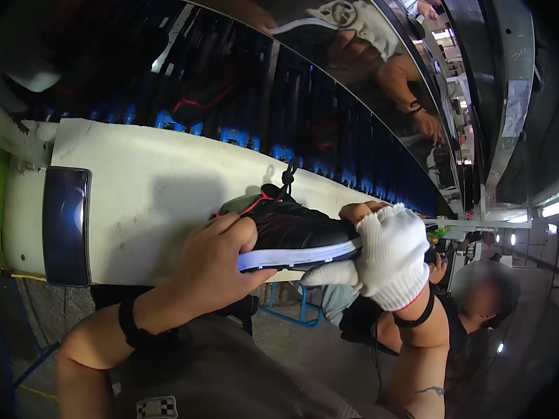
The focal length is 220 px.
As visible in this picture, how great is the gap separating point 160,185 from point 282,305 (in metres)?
1.503

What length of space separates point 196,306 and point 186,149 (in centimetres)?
23.2

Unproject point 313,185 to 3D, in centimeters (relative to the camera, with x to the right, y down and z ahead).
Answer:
(7.9, -5.6, 49.4)

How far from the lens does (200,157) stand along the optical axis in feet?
1.052

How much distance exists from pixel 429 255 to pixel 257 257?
0.819m

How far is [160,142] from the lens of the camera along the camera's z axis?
278 mm

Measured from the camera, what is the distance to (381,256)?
17.6 cm

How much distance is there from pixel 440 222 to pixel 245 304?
1256 mm

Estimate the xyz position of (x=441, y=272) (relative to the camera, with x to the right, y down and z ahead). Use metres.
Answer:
(0.660, 0.255, 0.657)

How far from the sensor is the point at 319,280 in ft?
0.649

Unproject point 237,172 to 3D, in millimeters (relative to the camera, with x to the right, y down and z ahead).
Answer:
(-73, -65, 367)

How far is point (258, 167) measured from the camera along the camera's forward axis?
0.396m

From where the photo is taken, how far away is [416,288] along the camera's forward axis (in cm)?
18.2

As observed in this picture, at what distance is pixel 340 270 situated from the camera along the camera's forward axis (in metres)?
0.202

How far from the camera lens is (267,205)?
28.2 cm

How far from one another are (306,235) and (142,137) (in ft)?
0.886

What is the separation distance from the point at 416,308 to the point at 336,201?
0.392 m

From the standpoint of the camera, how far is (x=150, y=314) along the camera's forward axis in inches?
7.00
